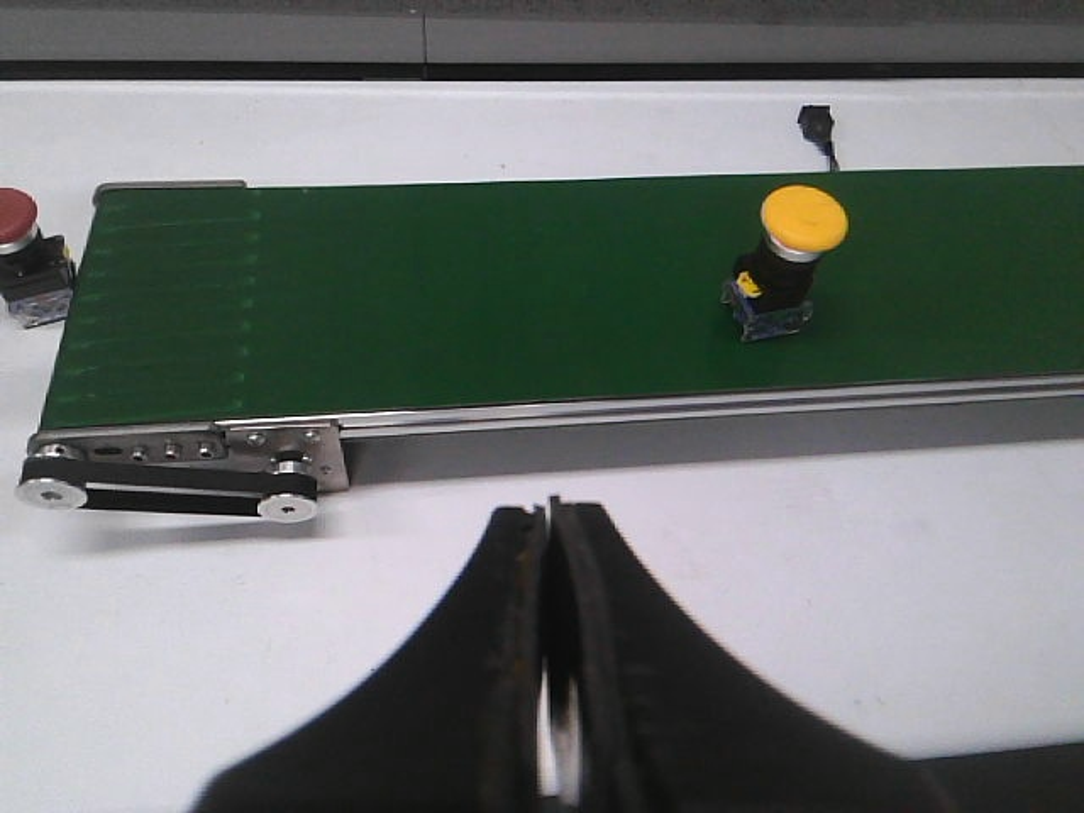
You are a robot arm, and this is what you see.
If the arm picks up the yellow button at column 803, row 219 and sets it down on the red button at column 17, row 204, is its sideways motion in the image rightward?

no

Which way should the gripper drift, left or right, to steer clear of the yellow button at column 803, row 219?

left

